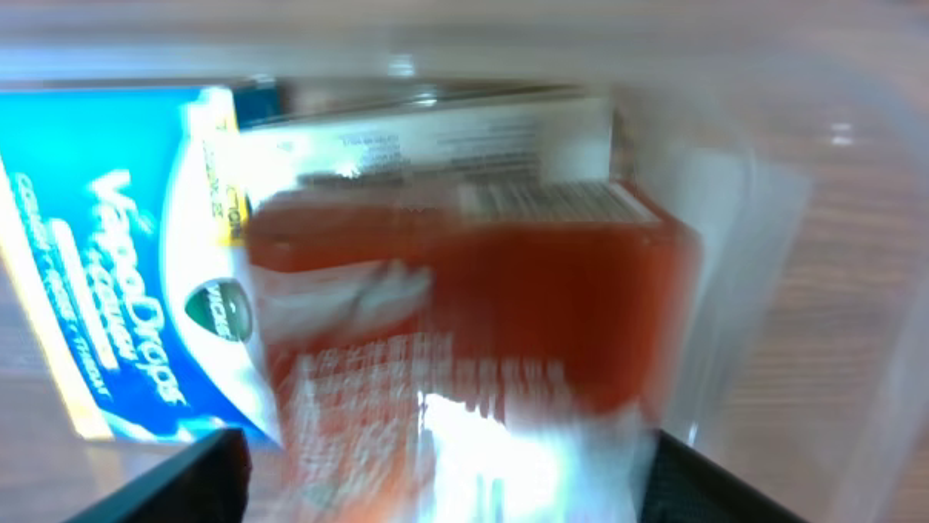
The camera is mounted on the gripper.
Test item: indicate whether the container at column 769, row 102 is located left or right of the gripper.
The container? right.

Would moving the gripper 13 cm in its pointing direction leave it still before the container?
No

Looking through the wrist camera, do I go up or down to face the container head-on?
That's a move up.

